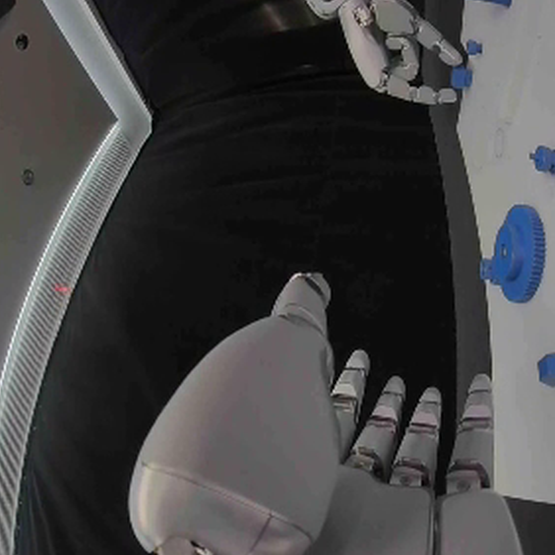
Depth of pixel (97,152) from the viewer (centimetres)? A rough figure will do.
Approx. 122 cm.
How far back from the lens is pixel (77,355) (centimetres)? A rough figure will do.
Approx. 91 cm.
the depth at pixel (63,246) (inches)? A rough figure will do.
Approx. 42 in.
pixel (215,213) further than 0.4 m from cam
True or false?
True.
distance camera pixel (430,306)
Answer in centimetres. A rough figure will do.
Approx. 56 cm.
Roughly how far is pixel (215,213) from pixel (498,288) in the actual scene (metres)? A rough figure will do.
Approx. 0.88 m.
